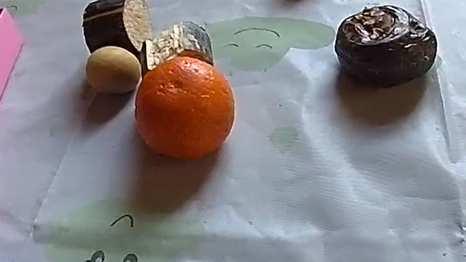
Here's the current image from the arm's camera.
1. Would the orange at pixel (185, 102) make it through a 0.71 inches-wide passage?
Nope
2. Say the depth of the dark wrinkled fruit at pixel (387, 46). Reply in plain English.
About 6.7 inches.
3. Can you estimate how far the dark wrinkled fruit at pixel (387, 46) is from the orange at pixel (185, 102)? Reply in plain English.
The distance is about 3.2 inches.
